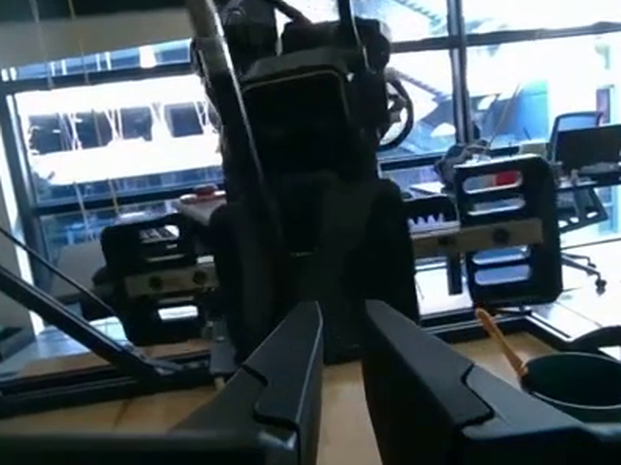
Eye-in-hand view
the spot at (322, 302) distance from lens:
0.15m
range the spot at (384, 265) to the teal cup seen at (581, 376):
0.29m
depth at the teal cup seen at (581, 376):
0.38m
measured distance the spot at (119, 180) to the spot at (615, 69):
3.71m
the spot at (225, 94)/the spot at (135, 124) farther from lens:
The spot at (135, 124)
the spot at (615, 69)-the spot at (384, 265) closer to camera:
The spot at (384, 265)
camera range to the spot at (119, 180):
3.50m
